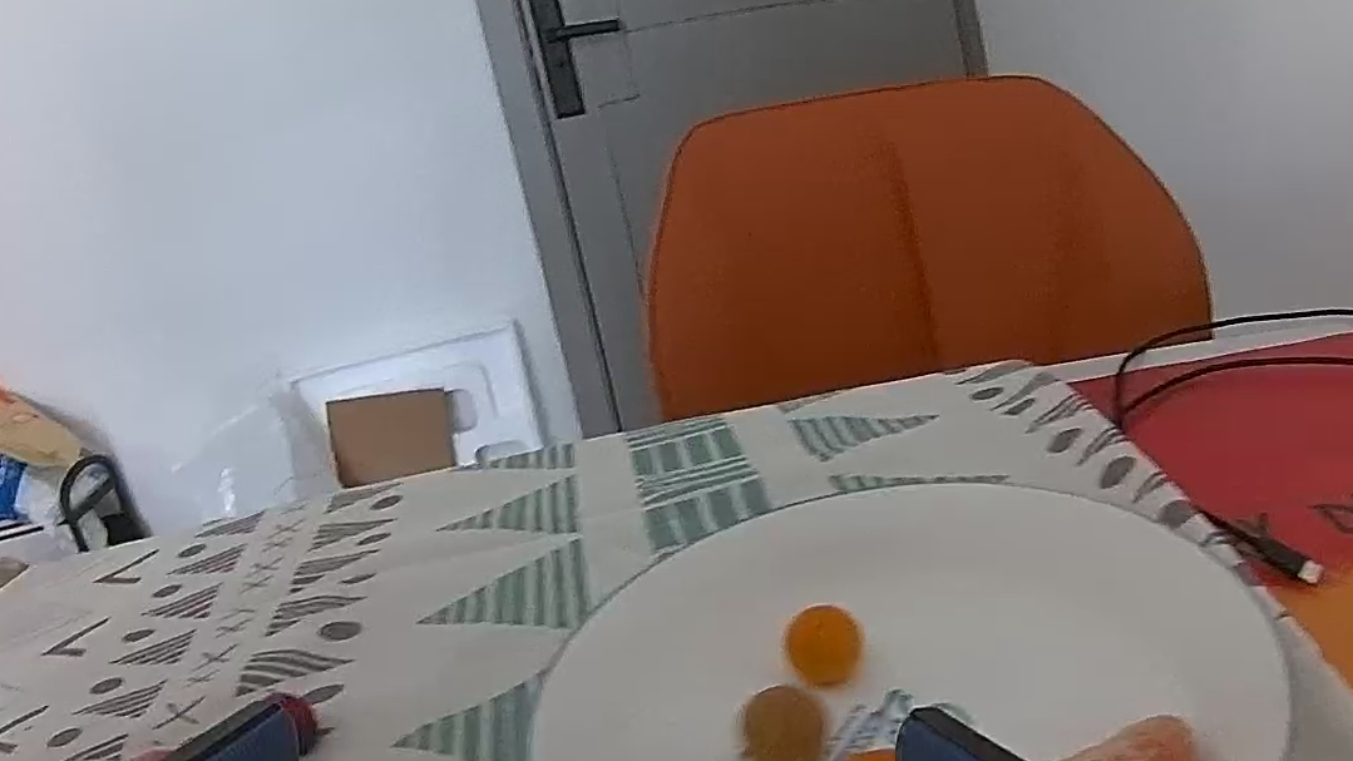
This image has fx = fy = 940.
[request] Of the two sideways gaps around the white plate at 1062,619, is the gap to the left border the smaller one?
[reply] no
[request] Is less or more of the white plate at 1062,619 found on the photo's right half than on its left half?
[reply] more
